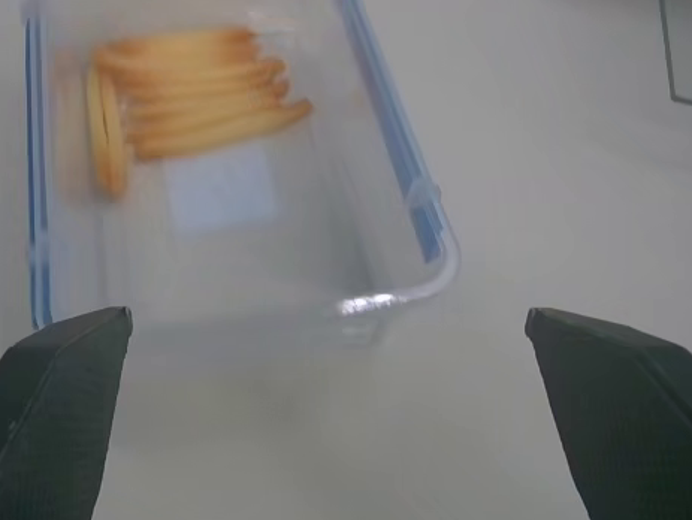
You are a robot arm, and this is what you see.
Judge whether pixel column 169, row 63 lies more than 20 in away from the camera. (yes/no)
No.

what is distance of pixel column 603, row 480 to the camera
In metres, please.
Roughly 0.079 m.

